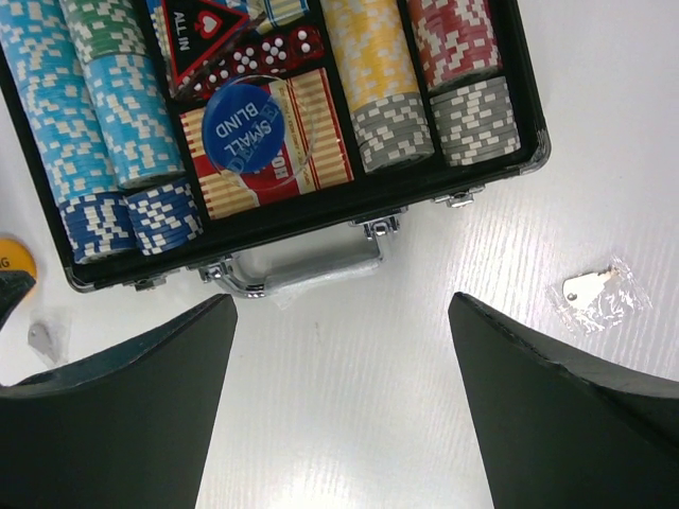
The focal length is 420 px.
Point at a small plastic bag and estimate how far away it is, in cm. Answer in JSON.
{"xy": [592, 301], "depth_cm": 25.4}
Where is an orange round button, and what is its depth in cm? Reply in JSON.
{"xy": [15, 257], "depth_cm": 29.8}
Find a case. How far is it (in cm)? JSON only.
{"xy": [368, 202], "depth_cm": 22.9}
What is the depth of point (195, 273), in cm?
28.5
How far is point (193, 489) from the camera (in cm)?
11.1
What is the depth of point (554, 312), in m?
0.258
